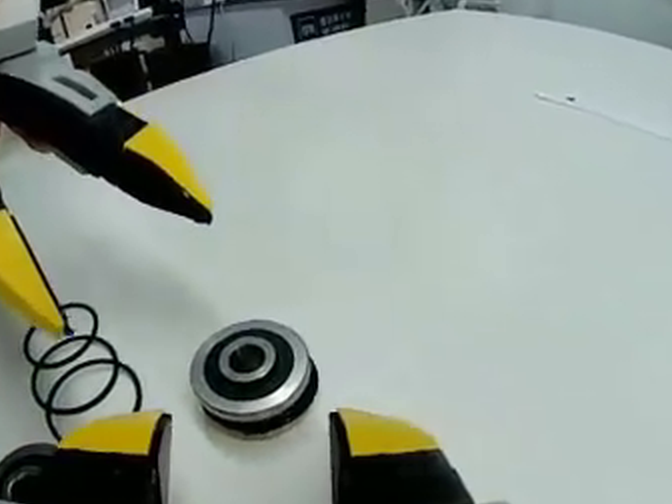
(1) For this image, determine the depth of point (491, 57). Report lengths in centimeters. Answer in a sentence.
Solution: The distance from the camera to point (491, 57) is 50.7 cm.
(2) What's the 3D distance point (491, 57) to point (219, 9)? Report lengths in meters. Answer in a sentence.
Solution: Point (219, 9) lies at a distance from point (491, 57) of about 2.063 m.
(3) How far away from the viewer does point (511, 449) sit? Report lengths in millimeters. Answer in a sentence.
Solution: Point (511, 449) sits 121 mm from the camera.
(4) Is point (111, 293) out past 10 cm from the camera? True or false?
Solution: true
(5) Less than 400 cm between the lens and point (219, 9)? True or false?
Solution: true
